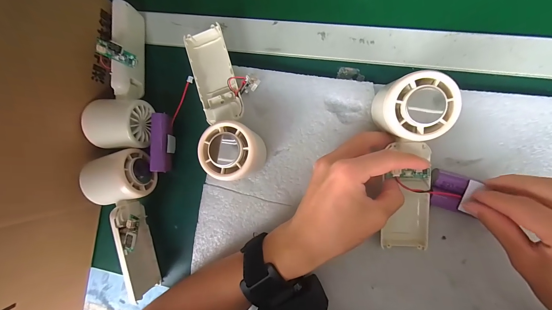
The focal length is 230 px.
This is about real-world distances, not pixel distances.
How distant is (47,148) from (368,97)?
1.204 feet

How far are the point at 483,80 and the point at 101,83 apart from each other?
41.7 cm

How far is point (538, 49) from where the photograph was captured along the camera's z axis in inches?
9.20

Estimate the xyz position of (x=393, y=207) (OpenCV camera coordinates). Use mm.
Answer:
(99, 45, 196)

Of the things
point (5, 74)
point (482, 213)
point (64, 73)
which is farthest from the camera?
point (64, 73)

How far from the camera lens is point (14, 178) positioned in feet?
0.727

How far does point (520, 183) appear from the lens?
7.07 inches

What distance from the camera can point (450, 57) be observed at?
0.811 ft

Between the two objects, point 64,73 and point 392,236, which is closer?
point 392,236

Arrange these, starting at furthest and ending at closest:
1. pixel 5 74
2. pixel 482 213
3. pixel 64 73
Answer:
pixel 64 73 → pixel 5 74 → pixel 482 213

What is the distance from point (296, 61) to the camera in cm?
26.5

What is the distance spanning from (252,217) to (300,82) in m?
0.160

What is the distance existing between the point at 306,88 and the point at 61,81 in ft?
0.967

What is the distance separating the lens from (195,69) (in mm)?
253

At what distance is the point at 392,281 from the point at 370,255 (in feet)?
0.106

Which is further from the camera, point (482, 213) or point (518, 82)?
point (518, 82)

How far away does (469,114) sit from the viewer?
0.764ft

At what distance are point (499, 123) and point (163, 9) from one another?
0.740 meters

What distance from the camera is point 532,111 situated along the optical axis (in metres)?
0.225

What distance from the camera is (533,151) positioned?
0.224 metres

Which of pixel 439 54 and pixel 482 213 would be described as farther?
pixel 439 54

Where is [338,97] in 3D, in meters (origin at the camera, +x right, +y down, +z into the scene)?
(0.068, -0.063, 0.254)

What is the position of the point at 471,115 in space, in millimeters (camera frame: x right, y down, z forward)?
(196, -39, 233)
